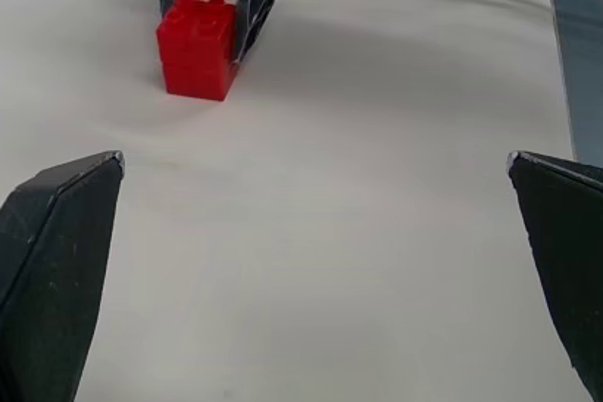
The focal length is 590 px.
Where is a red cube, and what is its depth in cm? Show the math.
Pixel: (197, 49)
Endpoints: (159, 48), (233, 47)
Size in pixels = √((233 - 159)² + (48 - 47)²) = 74 px
True size ≈ 3.5 cm
Depth = focal length × true size / size in pixels = 590 × 3.5 / 74 = 27.9 cm
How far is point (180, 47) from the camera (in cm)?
27.2
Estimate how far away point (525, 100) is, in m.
0.286
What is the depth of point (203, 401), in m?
0.178
